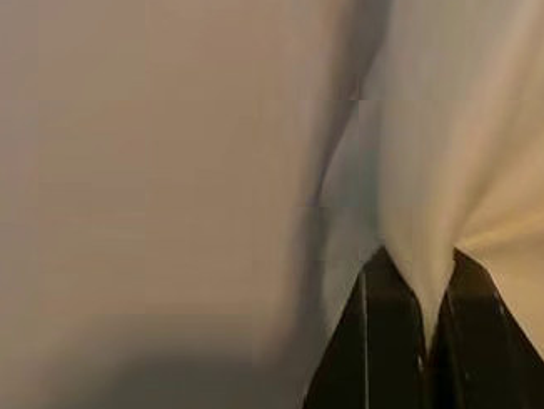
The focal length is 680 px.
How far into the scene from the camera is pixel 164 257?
201 mm

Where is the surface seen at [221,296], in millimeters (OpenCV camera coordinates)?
(-13, 26, 199)

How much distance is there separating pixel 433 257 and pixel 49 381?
0.13 meters

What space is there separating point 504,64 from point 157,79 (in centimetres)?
15.2

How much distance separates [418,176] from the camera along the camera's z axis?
0.09 meters

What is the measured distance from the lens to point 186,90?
8.86 inches

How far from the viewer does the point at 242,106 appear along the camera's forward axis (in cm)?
22.5

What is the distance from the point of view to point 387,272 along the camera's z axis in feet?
0.28

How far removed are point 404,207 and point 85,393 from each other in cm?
12.4

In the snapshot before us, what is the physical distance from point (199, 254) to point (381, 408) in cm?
13.7

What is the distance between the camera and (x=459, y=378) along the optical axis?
73 mm

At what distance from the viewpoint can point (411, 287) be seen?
83 mm

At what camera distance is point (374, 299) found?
3.22 inches

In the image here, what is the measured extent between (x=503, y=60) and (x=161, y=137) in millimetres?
142

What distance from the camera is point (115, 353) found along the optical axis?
7.42 inches

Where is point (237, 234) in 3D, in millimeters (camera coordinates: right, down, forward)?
(-9, 9, 208)

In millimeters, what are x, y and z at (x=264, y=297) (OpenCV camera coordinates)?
(-1, 27, 201)
